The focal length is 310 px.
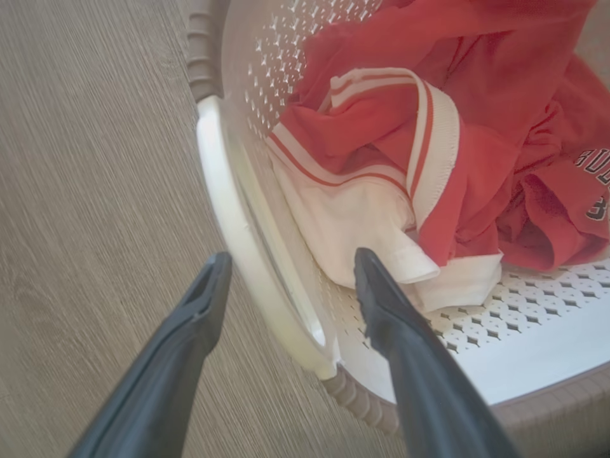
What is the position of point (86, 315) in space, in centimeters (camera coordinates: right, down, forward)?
(-20.2, 8.0, 28.2)

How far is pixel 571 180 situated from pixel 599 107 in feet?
0.199

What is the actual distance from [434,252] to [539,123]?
0.422ft

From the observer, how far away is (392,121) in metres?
0.171

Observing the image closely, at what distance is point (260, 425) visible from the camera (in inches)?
11.98

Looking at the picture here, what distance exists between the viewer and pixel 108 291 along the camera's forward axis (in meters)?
0.279

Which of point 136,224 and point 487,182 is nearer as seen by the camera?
point 487,182

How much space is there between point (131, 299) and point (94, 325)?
44mm

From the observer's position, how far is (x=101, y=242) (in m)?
0.273

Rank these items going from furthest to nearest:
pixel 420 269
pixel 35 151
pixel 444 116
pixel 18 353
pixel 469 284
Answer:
pixel 18 353 → pixel 35 151 → pixel 469 284 → pixel 420 269 → pixel 444 116

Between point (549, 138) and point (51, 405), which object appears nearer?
point (549, 138)

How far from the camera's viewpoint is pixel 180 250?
10.89 inches

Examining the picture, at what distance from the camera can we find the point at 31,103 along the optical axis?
0.254 metres

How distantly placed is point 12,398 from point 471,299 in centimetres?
42.4

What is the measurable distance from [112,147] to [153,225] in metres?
0.075

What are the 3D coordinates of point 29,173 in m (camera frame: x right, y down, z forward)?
(-0.243, -0.048, 0.262)

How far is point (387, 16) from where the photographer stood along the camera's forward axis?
0.159 m

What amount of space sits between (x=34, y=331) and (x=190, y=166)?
0.216 metres

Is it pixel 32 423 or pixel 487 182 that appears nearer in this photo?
pixel 487 182

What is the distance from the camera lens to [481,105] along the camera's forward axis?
186 mm

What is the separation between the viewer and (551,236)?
0.664ft

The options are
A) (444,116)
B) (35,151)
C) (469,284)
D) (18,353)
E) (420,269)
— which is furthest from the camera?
(18,353)

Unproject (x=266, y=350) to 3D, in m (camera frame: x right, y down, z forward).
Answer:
(-0.036, 0.114, 0.294)
